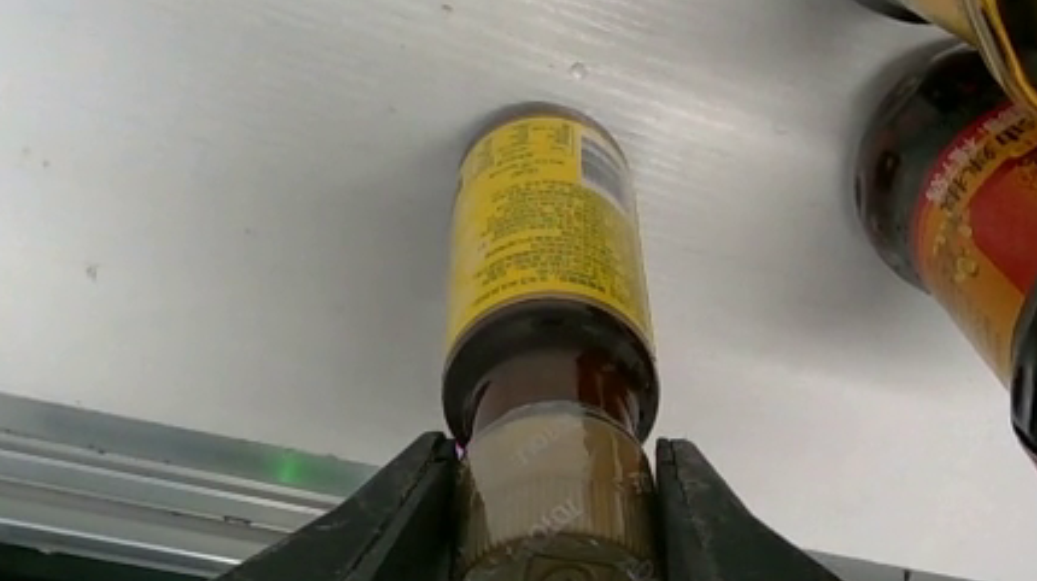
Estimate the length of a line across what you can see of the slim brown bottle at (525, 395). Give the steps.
True size ≈ 3.5 cm
Opposite edges: (444, 398), (656, 391)
Size in pixels = √((656 − 444)² + (398 − 391)²) = 212 px
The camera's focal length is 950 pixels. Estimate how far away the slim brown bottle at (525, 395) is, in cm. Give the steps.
Depth = focal length × true size ÷ size in pixels = 950 × 3.5 ÷ 212 = 15.7 cm
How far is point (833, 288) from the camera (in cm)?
26.8
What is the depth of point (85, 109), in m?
0.23
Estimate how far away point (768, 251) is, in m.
0.26
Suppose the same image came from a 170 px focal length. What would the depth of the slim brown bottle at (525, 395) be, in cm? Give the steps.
Depth = focal length × true size ÷ size in pixels = 170 × 3.5 ÷ 212 = 2.8 cm
